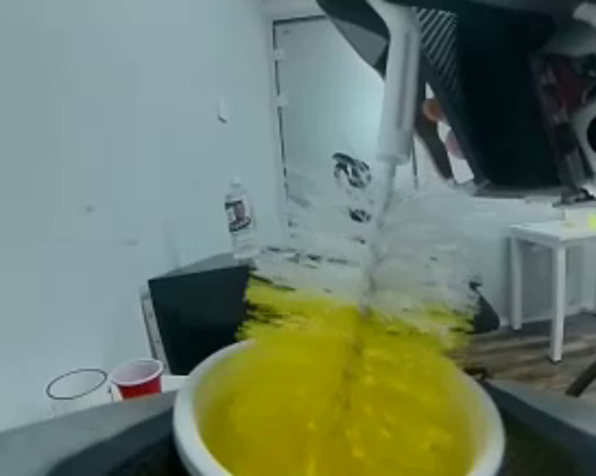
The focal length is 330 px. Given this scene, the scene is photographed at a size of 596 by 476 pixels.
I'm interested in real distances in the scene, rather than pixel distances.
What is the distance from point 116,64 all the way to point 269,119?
1451 millimetres

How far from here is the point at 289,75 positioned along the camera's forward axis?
6.941 ft

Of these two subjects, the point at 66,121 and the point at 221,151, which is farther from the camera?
the point at 221,151

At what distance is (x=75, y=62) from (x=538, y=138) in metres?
0.732

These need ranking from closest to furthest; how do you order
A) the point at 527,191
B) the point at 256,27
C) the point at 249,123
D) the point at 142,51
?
the point at 527,191 → the point at 142,51 → the point at 249,123 → the point at 256,27

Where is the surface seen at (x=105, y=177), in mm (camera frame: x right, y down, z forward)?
(-396, -120, 638)

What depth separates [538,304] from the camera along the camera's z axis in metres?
2.044

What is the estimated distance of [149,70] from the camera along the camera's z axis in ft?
2.584

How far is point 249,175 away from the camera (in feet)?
5.256

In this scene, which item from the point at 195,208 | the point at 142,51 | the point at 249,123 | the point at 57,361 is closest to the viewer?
the point at 57,361

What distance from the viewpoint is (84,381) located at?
0.391 m

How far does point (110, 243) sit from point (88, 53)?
382 millimetres

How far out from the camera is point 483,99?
113 millimetres

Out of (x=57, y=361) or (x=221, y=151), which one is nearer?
(x=57, y=361)

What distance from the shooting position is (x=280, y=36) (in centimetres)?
208.8

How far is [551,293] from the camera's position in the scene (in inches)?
79.17

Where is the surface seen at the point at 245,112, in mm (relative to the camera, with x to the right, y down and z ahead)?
(-269, -620, 1583)

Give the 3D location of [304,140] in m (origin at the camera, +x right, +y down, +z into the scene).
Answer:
(0.035, -0.653, 2.161)

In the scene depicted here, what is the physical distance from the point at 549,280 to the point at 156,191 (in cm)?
253.7

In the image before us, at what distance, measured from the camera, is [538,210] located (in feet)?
6.474

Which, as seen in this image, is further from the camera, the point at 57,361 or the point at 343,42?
the point at 343,42

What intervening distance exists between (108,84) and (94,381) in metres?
0.581

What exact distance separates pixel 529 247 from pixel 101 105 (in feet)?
8.137
